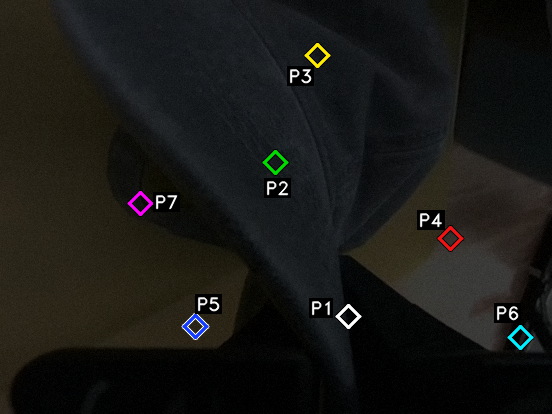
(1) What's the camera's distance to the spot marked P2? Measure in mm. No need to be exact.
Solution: 87 millimetres
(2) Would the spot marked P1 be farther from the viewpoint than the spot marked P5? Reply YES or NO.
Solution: NO
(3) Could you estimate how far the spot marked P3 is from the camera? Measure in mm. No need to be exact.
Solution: 124 millimetres
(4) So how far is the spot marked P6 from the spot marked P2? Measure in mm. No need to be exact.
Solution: 762 millimetres
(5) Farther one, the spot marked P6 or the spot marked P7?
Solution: the spot marked P6
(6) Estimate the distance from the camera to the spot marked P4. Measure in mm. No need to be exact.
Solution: 380 millimetres
